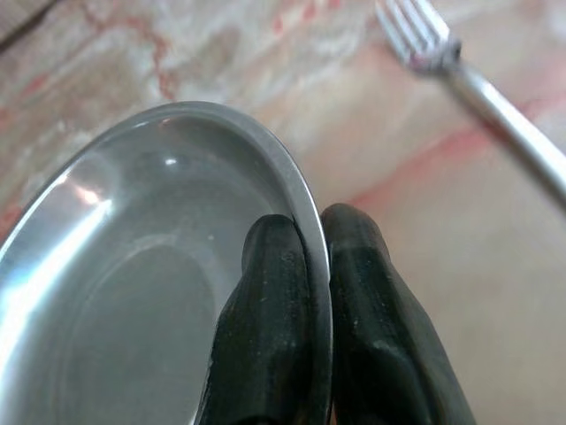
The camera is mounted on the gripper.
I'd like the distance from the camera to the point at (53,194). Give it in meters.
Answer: 0.175 m
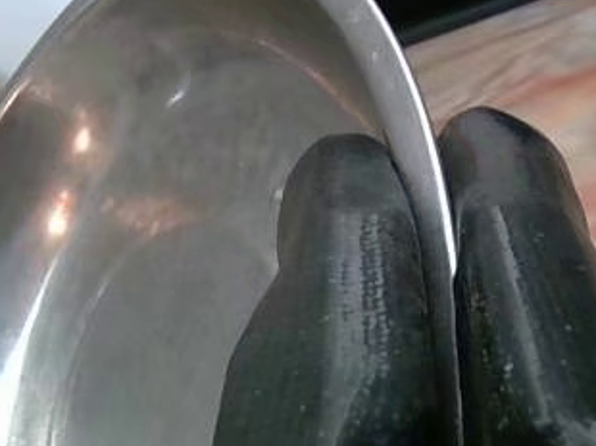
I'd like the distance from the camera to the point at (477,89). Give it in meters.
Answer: 0.741 m
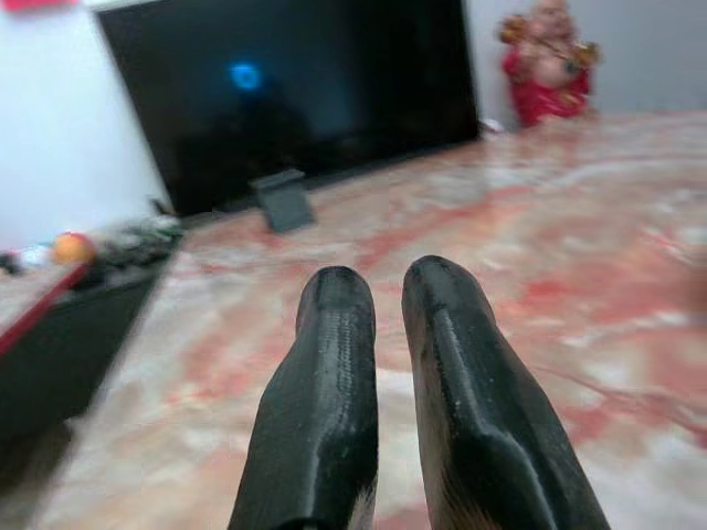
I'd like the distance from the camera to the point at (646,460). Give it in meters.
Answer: 0.207 m
